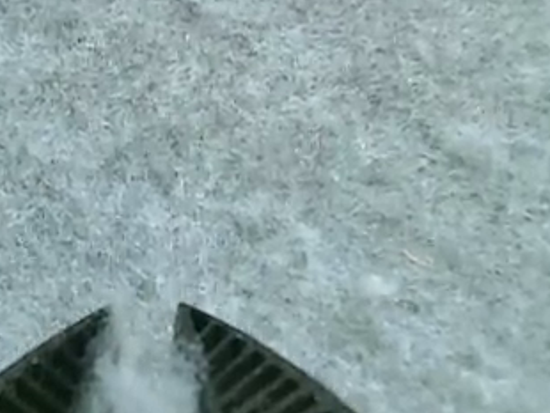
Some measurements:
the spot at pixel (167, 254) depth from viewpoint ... 16.1 cm.
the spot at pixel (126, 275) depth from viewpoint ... 16.0 cm.
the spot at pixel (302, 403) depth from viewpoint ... 11.0 cm.
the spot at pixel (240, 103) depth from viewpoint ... 17.0 cm.
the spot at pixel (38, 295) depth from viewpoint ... 15.9 cm.
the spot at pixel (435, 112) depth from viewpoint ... 16.9 cm.
